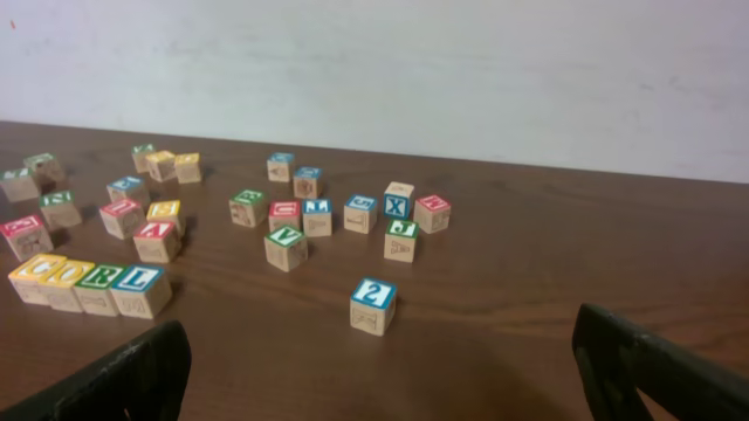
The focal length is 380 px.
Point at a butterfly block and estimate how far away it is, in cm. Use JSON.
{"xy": [287, 250], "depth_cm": 35.6}
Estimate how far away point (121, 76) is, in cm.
62.5
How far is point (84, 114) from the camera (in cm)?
67.1
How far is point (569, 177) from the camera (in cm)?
56.9
